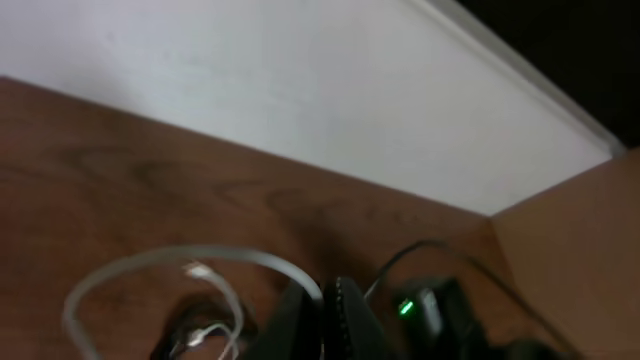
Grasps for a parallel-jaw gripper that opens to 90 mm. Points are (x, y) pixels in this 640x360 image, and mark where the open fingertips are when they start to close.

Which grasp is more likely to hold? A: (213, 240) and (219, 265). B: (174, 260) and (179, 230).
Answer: A

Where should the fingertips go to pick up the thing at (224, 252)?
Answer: [[241, 269], [253, 240]]

